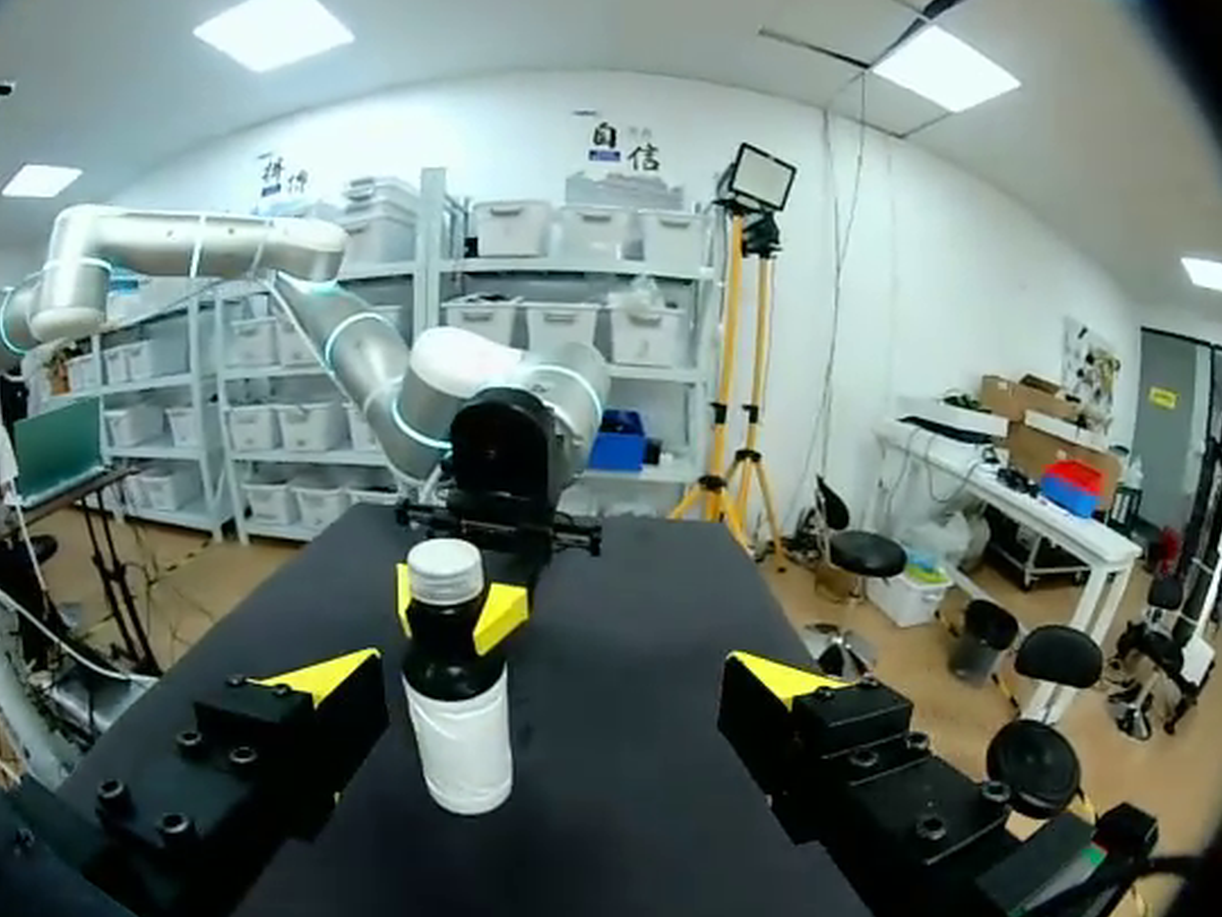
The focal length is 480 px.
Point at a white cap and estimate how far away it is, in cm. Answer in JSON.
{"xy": [444, 567], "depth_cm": 23.8}
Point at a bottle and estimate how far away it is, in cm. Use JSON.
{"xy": [453, 684], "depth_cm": 24.4}
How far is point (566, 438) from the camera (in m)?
0.383
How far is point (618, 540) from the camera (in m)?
0.758
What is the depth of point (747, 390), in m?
2.208
